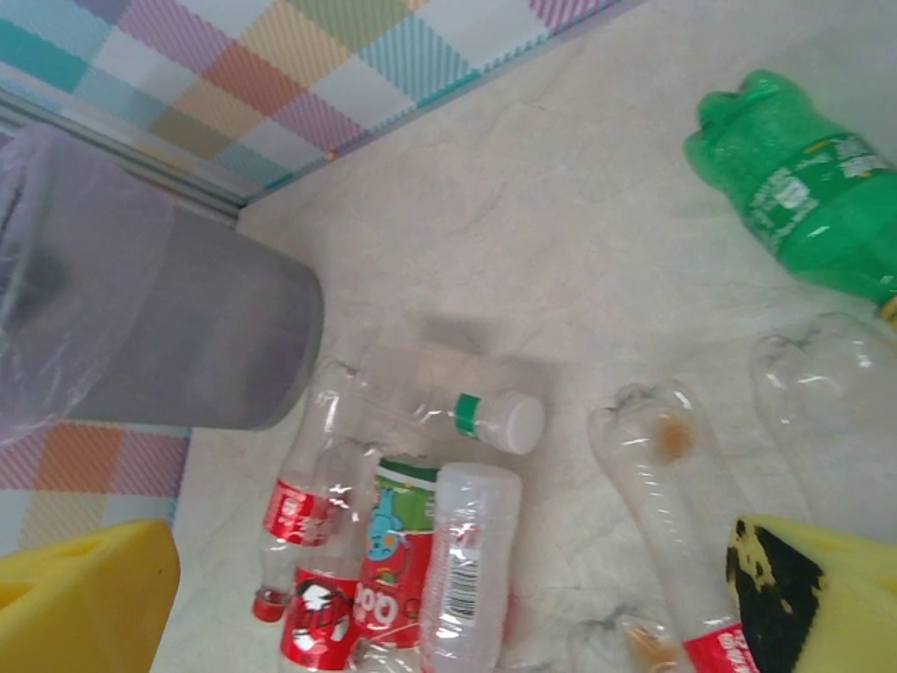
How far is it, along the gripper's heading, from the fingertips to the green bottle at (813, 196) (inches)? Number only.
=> 7.1
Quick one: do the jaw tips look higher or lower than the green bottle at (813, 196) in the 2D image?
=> Lower
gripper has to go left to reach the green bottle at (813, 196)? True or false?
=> False
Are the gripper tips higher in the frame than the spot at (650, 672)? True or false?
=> True
